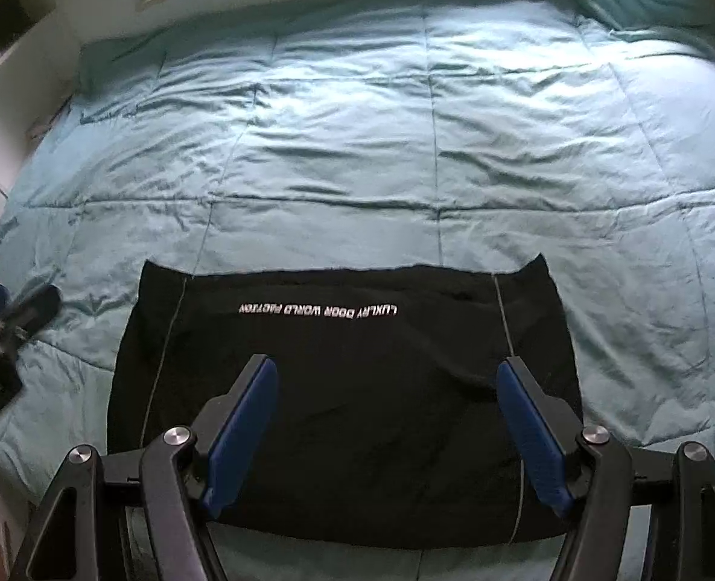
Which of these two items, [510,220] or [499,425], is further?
[510,220]

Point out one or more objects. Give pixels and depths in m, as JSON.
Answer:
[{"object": "bed", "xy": [513, 134], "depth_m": 0.536}, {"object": "black garment", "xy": [344, 405], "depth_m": 0.333}]

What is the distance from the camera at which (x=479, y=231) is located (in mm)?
492

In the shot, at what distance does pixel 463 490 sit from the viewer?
0.281m

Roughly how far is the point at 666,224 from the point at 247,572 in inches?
26.73

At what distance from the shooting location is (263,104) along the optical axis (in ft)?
2.255

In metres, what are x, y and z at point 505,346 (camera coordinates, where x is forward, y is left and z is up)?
(0.338, -0.141, -0.055)

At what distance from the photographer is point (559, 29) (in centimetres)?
59.2

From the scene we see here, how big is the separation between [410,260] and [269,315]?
0.207 metres

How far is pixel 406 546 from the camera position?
281 mm

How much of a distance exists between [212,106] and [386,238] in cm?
52.5

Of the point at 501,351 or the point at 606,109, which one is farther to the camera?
the point at 606,109

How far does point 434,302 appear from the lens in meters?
0.373

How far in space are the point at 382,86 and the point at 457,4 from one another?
0.329m

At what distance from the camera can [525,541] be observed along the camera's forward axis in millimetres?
258

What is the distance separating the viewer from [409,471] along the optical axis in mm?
298

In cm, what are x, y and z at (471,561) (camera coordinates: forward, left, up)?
(27.9, -10.2, -26.5)

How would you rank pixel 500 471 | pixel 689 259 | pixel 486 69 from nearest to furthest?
1. pixel 500 471
2. pixel 689 259
3. pixel 486 69
